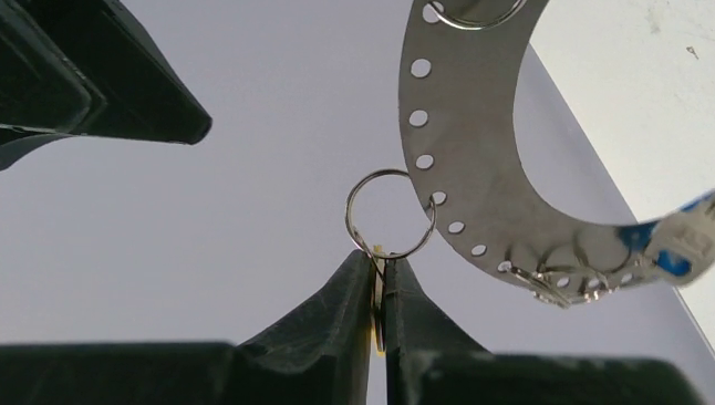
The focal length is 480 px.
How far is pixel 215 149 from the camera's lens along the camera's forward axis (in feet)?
2.25

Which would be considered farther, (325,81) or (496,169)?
(325,81)

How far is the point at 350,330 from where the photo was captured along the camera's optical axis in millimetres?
86

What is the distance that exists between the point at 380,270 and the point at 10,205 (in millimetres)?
656

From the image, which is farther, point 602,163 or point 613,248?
point 602,163

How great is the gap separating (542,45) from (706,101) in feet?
0.86

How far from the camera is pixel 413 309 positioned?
0.10m

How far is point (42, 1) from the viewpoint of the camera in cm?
19.1

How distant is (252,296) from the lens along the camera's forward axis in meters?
0.67

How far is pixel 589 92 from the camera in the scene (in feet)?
1.64

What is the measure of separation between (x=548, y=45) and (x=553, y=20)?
0.06m

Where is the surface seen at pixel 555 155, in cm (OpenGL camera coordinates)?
(26.6, 6.3, -62.5)

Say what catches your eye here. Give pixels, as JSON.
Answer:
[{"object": "keyring", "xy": [463, 191]}]

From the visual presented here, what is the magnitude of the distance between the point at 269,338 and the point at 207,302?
0.62 m

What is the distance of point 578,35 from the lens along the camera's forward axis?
45.2 cm

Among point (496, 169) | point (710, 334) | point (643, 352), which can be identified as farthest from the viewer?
point (643, 352)

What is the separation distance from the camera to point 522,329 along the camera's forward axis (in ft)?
2.08

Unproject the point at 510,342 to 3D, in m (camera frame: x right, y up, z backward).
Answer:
(0.210, -0.191, -0.636)
